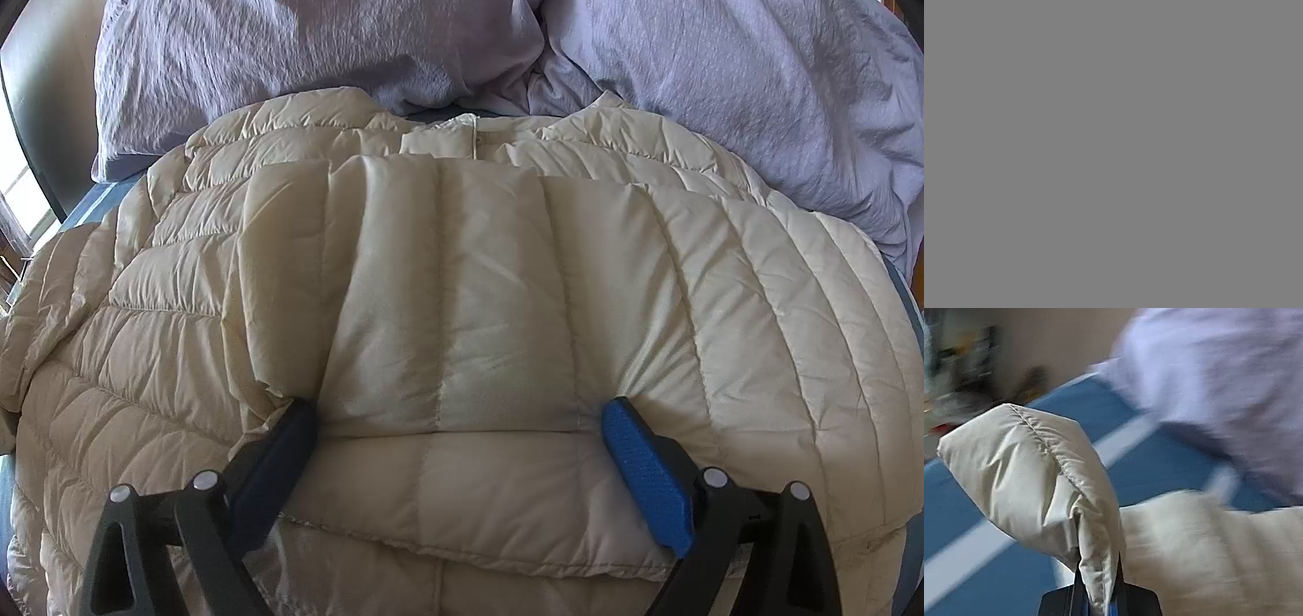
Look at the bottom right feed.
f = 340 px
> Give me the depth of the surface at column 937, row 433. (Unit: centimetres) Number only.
57.4
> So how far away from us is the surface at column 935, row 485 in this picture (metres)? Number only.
0.260
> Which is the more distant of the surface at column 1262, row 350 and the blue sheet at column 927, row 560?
surface at column 1262, row 350
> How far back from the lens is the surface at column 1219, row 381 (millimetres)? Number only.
401
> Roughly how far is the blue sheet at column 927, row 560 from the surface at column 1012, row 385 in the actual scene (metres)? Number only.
0.654
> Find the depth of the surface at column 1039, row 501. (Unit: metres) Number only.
0.109
